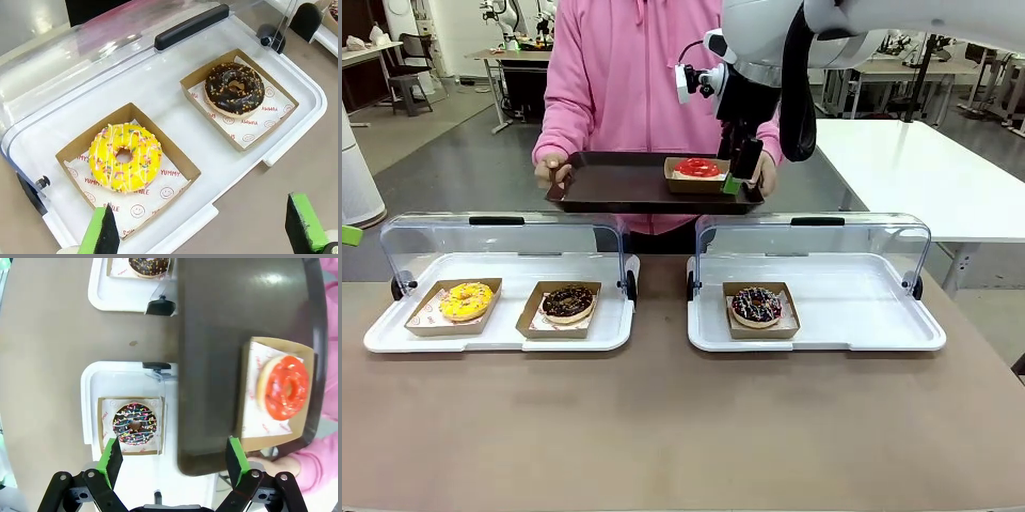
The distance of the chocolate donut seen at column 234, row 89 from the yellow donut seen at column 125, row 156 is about 19.2 cm.
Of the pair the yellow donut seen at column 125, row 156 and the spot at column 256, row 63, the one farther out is the spot at column 256, row 63.
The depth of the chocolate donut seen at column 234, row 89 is 46.9 cm.
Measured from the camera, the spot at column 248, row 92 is 46.6 cm away.
